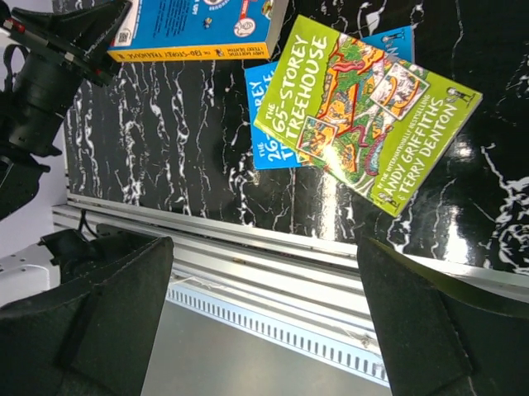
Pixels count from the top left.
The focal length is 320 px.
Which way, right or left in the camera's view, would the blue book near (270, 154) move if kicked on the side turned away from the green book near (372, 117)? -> Right.
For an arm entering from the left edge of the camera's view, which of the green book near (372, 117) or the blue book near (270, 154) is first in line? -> The blue book.
